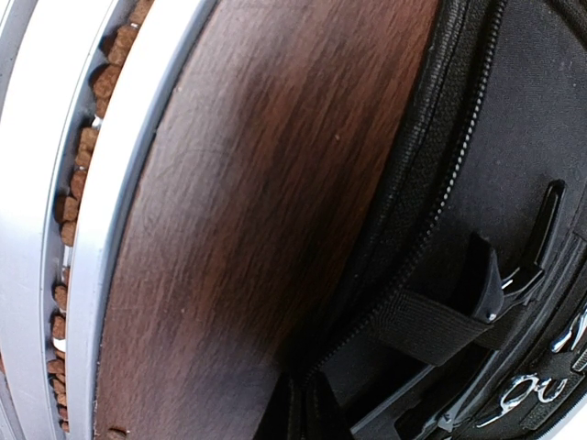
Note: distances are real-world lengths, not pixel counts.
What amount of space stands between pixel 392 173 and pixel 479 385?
0.112m

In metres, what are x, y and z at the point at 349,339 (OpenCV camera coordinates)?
(0.015, 0.035, 0.084)

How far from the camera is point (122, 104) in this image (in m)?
0.057

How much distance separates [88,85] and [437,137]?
8.5 cm

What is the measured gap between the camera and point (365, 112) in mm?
67

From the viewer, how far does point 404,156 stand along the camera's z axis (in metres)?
0.071

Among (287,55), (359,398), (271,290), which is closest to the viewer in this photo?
(287,55)

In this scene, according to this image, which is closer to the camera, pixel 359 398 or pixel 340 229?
pixel 340 229

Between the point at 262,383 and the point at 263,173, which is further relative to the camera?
the point at 262,383

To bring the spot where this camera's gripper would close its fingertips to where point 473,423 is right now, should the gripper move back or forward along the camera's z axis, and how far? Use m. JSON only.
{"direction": "forward", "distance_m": 0.041}

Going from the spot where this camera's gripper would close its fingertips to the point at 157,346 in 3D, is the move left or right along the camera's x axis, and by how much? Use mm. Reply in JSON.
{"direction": "left", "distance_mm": 44}

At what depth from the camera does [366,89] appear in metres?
0.065

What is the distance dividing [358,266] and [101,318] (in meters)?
0.076

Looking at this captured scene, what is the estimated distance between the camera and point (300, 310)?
0.280 ft

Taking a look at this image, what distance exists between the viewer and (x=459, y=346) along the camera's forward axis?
3.13 inches

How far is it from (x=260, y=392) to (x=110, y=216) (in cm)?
7.6

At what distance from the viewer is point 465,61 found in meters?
0.064

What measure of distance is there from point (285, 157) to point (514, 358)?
14.1 cm

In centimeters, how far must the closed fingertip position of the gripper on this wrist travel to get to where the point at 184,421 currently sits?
5.2

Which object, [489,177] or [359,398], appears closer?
[489,177]

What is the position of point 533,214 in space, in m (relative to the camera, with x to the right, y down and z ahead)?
(0.082, -0.001, 0.088)

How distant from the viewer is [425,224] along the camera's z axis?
0.254ft

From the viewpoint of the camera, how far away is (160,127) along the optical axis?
61 millimetres

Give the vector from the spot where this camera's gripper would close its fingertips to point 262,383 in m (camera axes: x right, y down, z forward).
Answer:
(-0.014, 0.002, 0.003)

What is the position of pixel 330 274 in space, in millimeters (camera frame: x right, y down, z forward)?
(9, 15, 82)

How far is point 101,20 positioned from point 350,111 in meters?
0.061

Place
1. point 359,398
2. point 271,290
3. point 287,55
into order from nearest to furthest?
1. point 287,55
2. point 271,290
3. point 359,398
